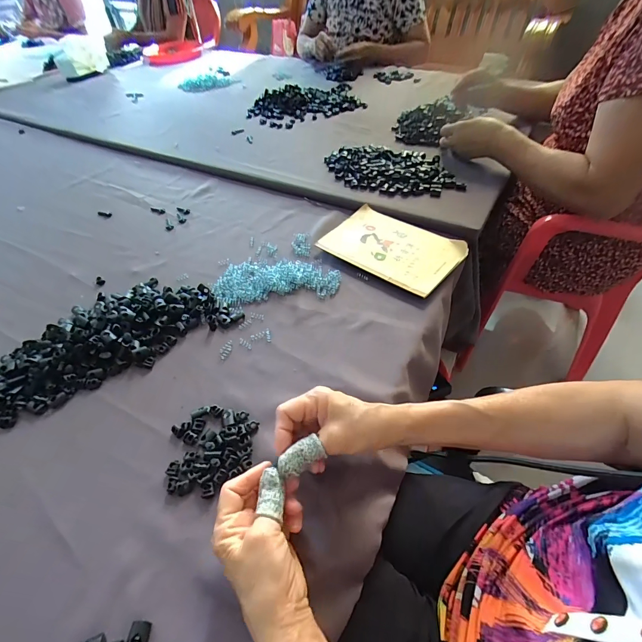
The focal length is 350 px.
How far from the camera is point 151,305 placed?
50.3cm

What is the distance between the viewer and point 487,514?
375 millimetres

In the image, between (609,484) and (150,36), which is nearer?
(609,484)

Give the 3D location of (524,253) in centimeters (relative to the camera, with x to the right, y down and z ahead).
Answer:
(43.2, -14.3, 75.1)

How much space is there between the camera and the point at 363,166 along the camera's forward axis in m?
0.74

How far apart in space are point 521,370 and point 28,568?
5.279 ft

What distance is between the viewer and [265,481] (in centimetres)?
29.5

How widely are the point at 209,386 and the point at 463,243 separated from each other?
0.45 m

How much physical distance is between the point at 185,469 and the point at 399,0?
168.4 cm

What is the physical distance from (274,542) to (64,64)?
77.31 inches

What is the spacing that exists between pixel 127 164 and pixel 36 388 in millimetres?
694

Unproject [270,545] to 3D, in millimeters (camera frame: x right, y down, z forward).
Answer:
(-37, 166, 256)

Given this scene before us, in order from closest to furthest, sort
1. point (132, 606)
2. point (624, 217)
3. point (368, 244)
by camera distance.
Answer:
1. point (132, 606)
2. point (368, 244)
3. point (624, 217)

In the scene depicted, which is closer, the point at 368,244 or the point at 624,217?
the point at 368,244

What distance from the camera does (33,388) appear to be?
1.400ft

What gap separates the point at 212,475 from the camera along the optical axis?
0.35 m

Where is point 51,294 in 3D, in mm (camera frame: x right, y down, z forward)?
(-444, -43, 575)

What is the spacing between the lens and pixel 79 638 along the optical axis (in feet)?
0.90

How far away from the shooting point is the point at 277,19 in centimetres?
226.5

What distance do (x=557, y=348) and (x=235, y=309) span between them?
137.6 cm

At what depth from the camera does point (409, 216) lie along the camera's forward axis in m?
0.63

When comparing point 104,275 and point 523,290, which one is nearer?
point 104,275

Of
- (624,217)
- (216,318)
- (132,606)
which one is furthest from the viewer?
(624,217)
